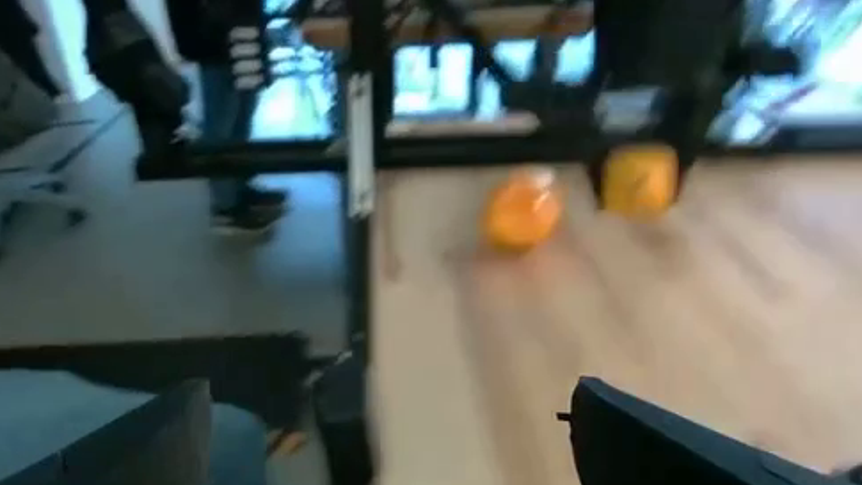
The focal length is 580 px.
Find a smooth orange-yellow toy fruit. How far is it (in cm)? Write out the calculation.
Pixel: (523, 206)
Opposite edges: (486, 210), (560, 210)
Apparent size = 560 - 486 = 74 px
True size ≈ 6.8 cm
Depth = focal length * true size / apparent size = 580 * 6.8 / 74 = 53.3 cm
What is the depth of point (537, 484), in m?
0.308
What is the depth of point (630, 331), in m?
0.413
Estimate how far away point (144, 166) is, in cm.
69.5
